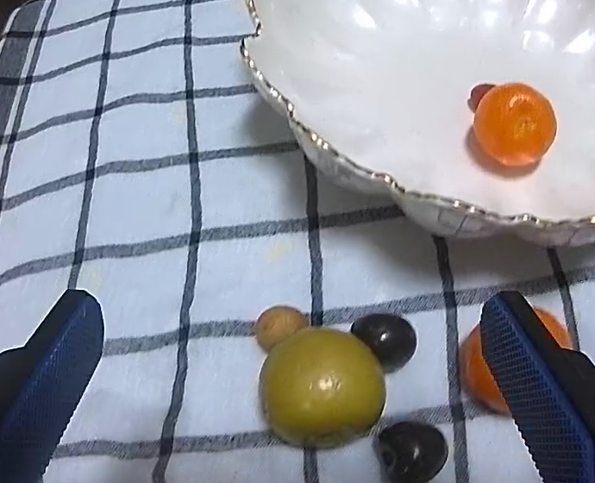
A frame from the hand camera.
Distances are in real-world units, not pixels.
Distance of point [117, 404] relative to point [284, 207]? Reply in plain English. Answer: Around 129 millimeters, point to point.
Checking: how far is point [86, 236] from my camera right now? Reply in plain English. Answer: 261 millimeters from the camera.
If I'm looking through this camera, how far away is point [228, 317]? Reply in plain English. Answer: Depth: 239 millimeters.
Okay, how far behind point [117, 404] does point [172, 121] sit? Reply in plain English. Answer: 88 millimeters behind.
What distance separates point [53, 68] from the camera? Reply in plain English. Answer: The camera is 333 millimeters from point [53, 68].
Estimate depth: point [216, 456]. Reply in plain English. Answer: Around 204 millimeters.
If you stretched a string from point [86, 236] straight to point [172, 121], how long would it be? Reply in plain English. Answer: My estimate is 90 millimeters.
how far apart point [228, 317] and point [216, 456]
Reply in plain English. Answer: Just about 65 millimeters.
